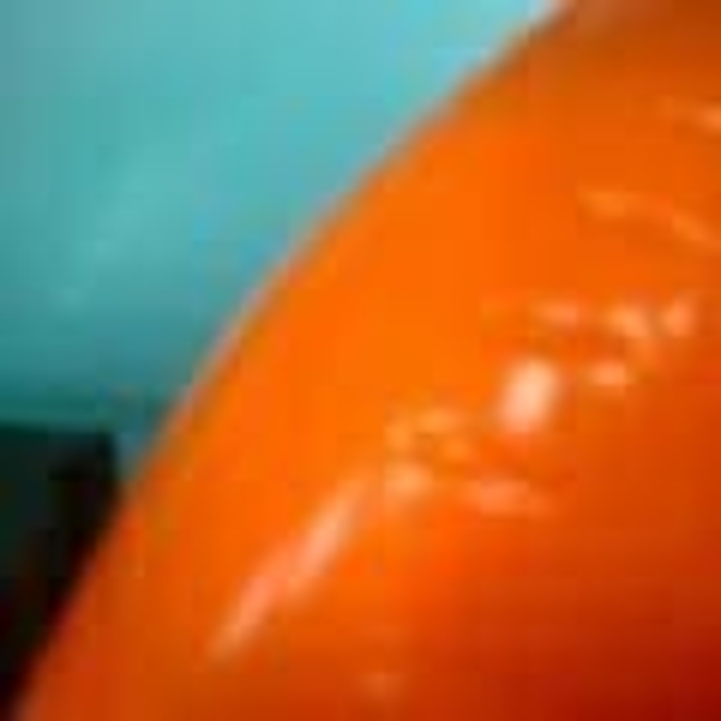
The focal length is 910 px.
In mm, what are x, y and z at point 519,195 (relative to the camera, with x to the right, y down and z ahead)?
(10, -14, 68)

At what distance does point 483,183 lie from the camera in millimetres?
68

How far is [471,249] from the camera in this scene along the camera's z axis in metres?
0.07

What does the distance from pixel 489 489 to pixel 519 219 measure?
0.03 m

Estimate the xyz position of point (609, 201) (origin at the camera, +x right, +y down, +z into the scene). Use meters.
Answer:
(0.015, -0.013, 0.062)

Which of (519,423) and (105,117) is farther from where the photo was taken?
(105,117)

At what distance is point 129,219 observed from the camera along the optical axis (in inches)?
5.08

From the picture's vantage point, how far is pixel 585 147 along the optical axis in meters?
0.07

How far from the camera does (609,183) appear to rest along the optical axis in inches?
2.49

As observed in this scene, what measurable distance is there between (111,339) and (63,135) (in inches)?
1.25

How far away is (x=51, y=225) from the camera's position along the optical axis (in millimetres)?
130

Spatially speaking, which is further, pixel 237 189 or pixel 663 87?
pixel 237 189

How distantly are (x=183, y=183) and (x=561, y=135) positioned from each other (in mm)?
75

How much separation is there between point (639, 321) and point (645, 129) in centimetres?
2.0

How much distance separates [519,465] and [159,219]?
0.09 metres

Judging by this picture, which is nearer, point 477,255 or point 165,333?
point 477,255

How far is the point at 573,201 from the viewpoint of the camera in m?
0.07

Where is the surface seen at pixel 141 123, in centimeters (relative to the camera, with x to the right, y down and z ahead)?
(-3.6, -3.8, 13.2)

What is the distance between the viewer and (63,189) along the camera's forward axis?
0.13 m

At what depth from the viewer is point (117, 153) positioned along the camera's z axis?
13.2 cm
